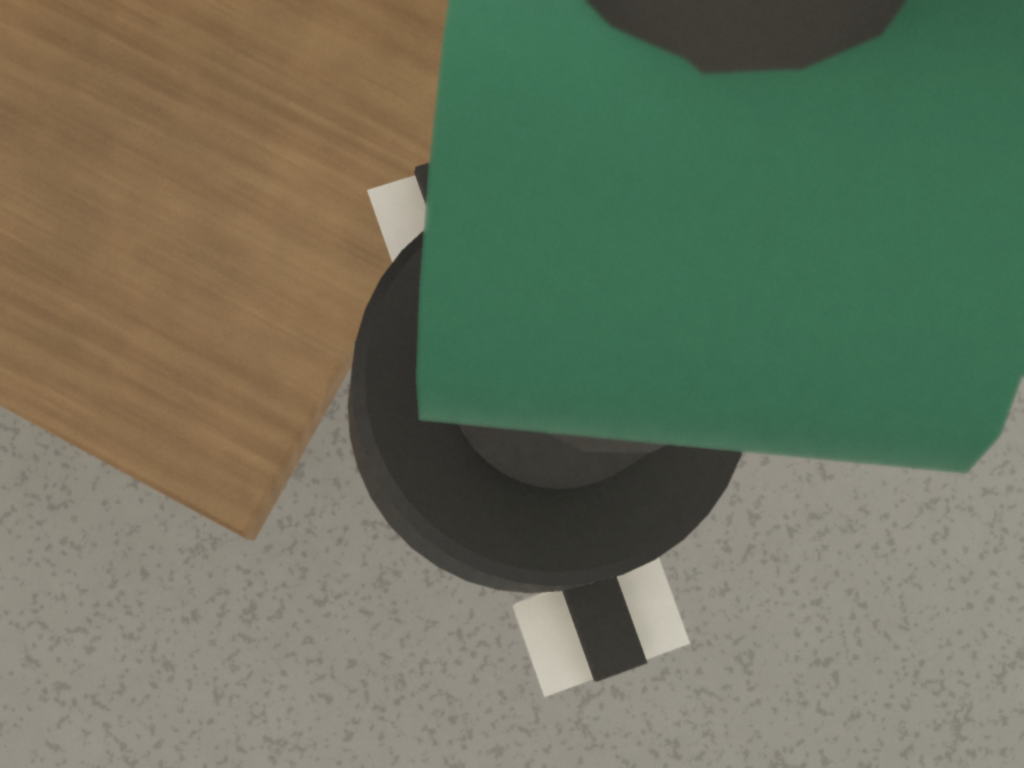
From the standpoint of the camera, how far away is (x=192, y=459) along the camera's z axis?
2.229 ft

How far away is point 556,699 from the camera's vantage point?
53.83 inches

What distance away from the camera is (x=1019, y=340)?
0.610ft

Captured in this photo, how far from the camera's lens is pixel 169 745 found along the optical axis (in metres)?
1.361

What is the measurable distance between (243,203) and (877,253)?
53.4 cm

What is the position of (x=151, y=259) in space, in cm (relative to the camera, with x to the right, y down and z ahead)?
(-14.7, -5.1, 69.0)

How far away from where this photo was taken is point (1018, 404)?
4.596 ft

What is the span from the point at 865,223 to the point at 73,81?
0.572m

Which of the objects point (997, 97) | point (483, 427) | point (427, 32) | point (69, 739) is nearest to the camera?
point (997, 97)

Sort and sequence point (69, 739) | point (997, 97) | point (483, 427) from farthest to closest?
point (69, 739) > point (483, 427) > point (997, 97)

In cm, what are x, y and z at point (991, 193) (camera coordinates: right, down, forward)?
(5.2, -2.0, 18.2)

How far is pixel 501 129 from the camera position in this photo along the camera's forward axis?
0.183 m

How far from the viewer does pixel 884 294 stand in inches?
7.28

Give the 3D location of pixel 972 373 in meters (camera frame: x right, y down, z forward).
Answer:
(0.051, -0.001, 0.189)

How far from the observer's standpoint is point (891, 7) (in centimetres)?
18.8

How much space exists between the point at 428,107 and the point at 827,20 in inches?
20.68

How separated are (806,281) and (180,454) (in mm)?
523

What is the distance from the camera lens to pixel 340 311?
27.07 inches

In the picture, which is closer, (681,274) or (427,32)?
(681,274)

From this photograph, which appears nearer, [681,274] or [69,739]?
[681,274]

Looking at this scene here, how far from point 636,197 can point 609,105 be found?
1.0cm

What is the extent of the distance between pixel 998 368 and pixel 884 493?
123.1 cm

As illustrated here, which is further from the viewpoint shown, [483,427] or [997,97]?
[483,427]
